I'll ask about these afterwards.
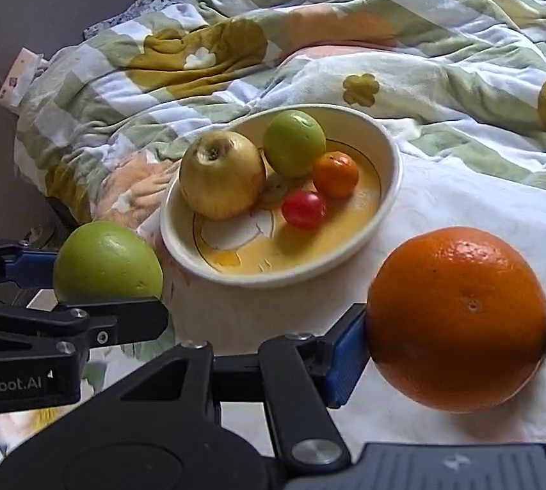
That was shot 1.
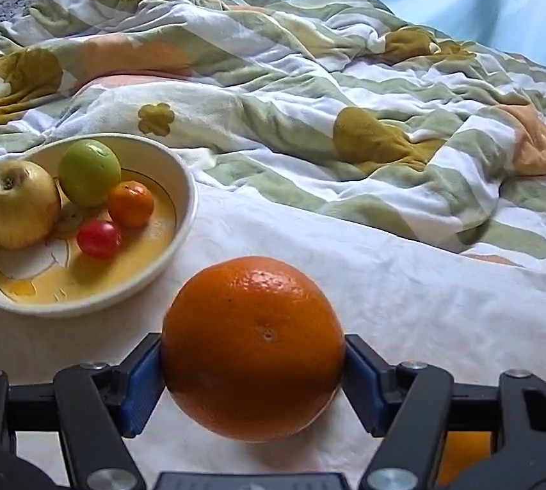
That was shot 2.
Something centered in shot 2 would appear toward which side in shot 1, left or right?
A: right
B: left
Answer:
A: right
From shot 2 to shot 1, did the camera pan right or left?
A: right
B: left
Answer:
B: left
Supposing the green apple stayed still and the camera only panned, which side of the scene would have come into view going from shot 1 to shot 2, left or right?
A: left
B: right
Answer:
B: right
